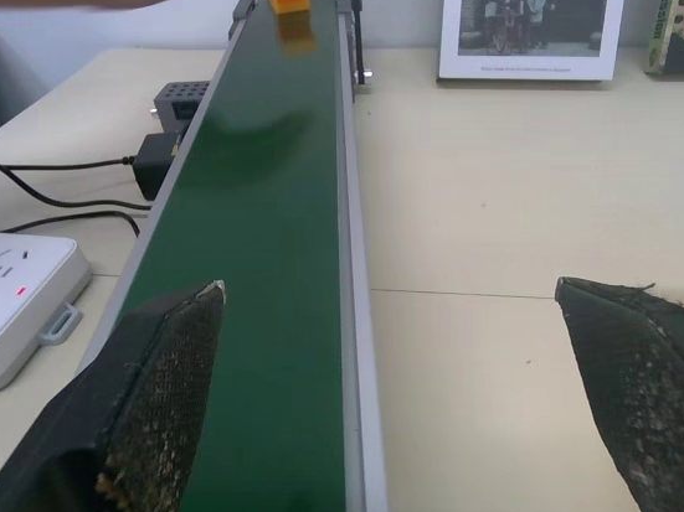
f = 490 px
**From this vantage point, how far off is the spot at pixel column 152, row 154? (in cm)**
Its depth is about 35.5 cm.

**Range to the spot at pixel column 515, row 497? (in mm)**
Approximately 184 mm.

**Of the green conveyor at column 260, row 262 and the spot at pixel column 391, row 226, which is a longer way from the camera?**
Farther: the spot at pixel column 391, row 226

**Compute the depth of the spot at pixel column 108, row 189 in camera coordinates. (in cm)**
Maybe 37.5 cm.

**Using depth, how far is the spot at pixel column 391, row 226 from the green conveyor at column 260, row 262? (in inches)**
approx 5.4 in

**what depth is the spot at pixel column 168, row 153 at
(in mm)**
It's roughly 355 mm from the lens.

